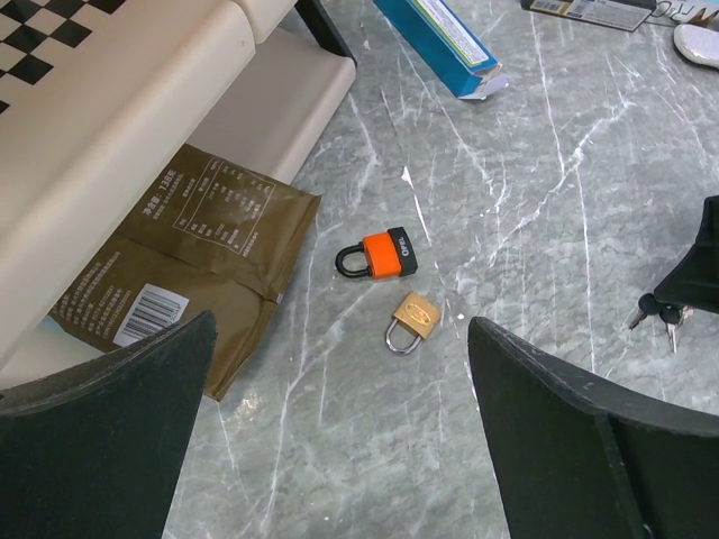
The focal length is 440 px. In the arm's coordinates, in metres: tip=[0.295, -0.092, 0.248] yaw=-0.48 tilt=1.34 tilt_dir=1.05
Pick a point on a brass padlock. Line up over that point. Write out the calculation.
Brass padlock: at (418, 314)
Where the gripper would land: (294, 418)
Offset right in the picture ≈ 0.104 m
Offset up in the picture ≈ 0.093 m
Picture right, in the arm's axes = (cos(yaw), sin(yaw)) = (cos(-0.48), sin(-0.48)) = (0.887, -0.462)
Picture up, in the arm's axes = (-sin(yaw), cos(yaw)) = (0.462, 0.887)
Move = offset right · picture right + offset up · picture up = 0.104 · (0.887, -0.462) + 0.093 · (0.462, 0.887) = (0.135, 0.034) m
Goal = tip + move = (0.295, -0.092) + (0.135, 0.034) = (0.430, -0.058) m
Distance to move = √(0.135² + 0.034²) = 0.139 m
Lined up before the move (within 0.02 m)? 0.139 ≥ 0.02, so no
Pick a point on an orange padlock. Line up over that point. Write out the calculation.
Orange padlock: at (388, 252)
Where the gripper would land: (294, 418)
Offset right in the picture ≈ 0.073 m
Offset up in the picture ≈ 0.148 m
Picture right, in the arm's axes = (cos(yaw), sin(yaw)) = (cos(-0.48), sin(-0.48)) = (0.887, -0.462)
Picture up, in the arm's axes = (-sin(yaw), cos(yaw)) = (0.462, 0.887)
Move = offset right · picture right + offset up · picture up = 0.073 · (0.887, -0.462) + 0.148 · (0.462, 0.887) = (0.133, 0.098) m
Goal = tip + move = (0.295, -0.092) + (0.133, 0.098) = (0.428, 0.006) m
Distance to move = √(0.133² + 0.098²) = 0.165 m
Lined up before the move (within 0.02 m)? 0.165 ≥ 0.02, so no
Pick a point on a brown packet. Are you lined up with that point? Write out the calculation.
Brown packet: at (210, 240)
Where the gripper would land: (294, 418)
Offset right in the picture ≈ -0.081 m
Offset up in the picture ≈ 0.127 m
Picture right, in the arm's axes = (cos(yaw), sin(yaw)) = (cos(-0.48), sin(-0.48)) = (0.887, -0.462)
Picture up, in the arm's axes = (-sin(yaw), cos(yaw)) = (0.462, 0.887)
Move = offset right · picture right + offset up · picture up = -0.081 · (0.887, -0.462) + 0.127 · (0.462, 0.887) = (-0.013, 0.150) m
Goal = tip + move = (0.295, -0.092) + (-0.013, 0.150) = (0.282, 0.058) m
Distance to move = √((-0.013)² + 0.150²) = 0.151 m
Lined up (within 0.02 m)? 0.151 ≥ 0.02, so no
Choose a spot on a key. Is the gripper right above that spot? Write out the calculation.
Key: at (649, 308)
Where the gripper would land: (294, 418)
Offset right in the picture ≈ 0.366 m
Offset up in the picture ≈ 0.126 m
Picture right, in the arm's axes = (cos(yaw), sin(yaw)) = (cos(-0.48), sin(-0.48)) = (0.887, -0.462)
Picture up, in the arm's axes = (-sin(yaw), cos(yaw)) = (0.462, 0.887)
Move = offset right · picture right + offset up · picture up = 0.366 · (0.887, -0.462) + 0.126 · (0.462, 0.887) = (0.383, -0.057) m
Goal = tip + move = (0.295, -0.092) + (0.383, -0.057) = (0.678, -0.149) m
Distance to move = √(0.383² + (-0.057)²) = 0.387 m
Lined up (within 0.02 m)? 0.387 ≥ 0.02, so no
